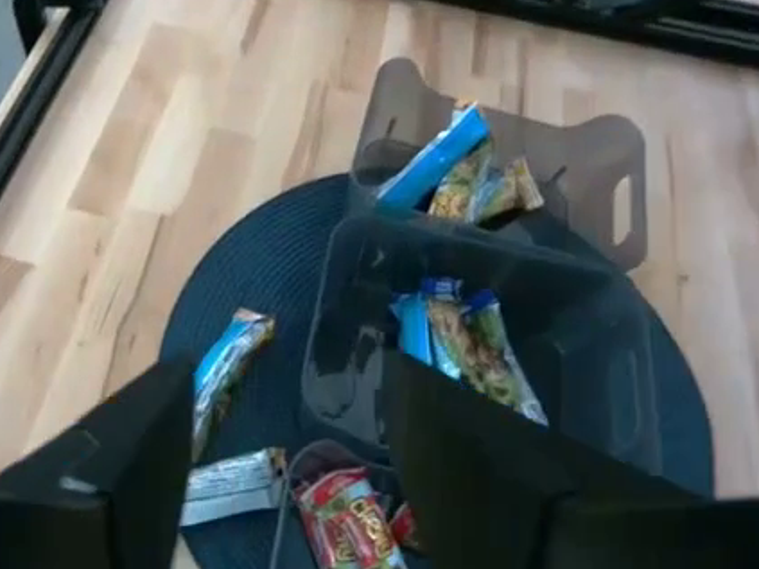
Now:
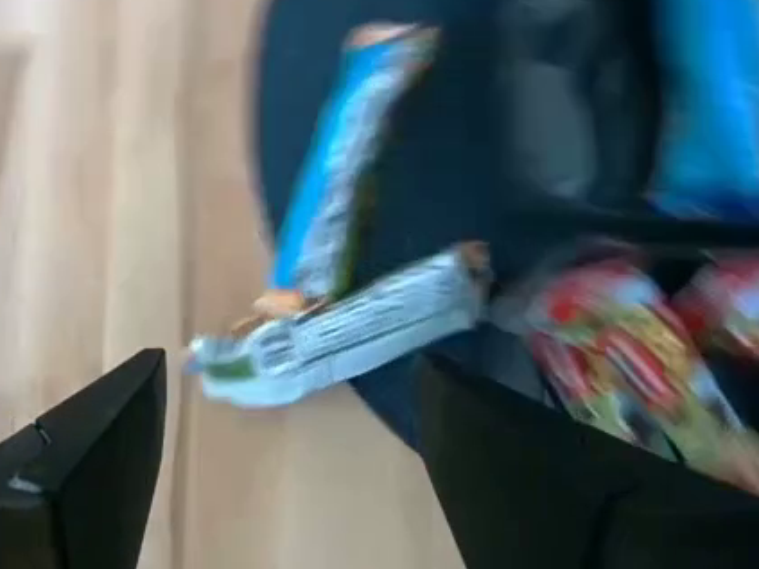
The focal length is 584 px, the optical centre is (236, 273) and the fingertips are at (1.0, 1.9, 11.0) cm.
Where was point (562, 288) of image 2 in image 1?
[323, 483]
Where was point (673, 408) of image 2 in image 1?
out of view
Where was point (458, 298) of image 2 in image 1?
[263, 482]
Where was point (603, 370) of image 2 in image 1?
[340, 540]
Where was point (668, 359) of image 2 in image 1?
[374, 537]
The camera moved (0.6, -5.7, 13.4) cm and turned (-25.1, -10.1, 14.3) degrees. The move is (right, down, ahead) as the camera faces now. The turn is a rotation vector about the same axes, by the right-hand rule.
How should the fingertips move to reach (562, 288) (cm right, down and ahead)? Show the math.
Same point in image 1: (323, 483)
Lens distortion: small
Corrected for the turn = (323, 483) rotated by (25.1, 10.1, -14.3) degrees = (444, 183)
Parallax in x = 444 − 562 = -118 px
Pixels from centre = 444 − 236 = 208 px
Depth = (focal length × move right − pixels from centre × move ahead) / parallax = (584 × 0.6 − 208 × 13.4) / (-118) = (350.4 − 2787.2) / (-118) = -2436.8 / (-118) = 20.7 cm
Right of the camera = (x − centre x) × depth / focal length = (562 − 236) × 20.7 / 584 = 11.6 cm
Down from the camera = (y − centre y) × depth / focal length = (288 − 273) × 20.7 / 584 = 0.5 cm
Offset = (right, down, depth) − fingertips = (11.6, 0.5, 20.7) − (1.0, 1.9, 11.0) = (10.6, -1.4, 9.7) cm
Would the fingertips close on that exact spot? no
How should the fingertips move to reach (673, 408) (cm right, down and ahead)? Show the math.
Same point in image 1: out of view, so can't triangulate
Depth ≈ 19.3 cm
Right of the camera ≈ 14.7 cm
Down from the camera ≈ 4.5 cm
Offset = (right, down, depth) − fingertips = (14.7, 4.5, 19.3) − (1.0, 1.9, 11.0) = (13.7, 2.6, 8.3) cm
Would the fingertips close on that exact spot? no
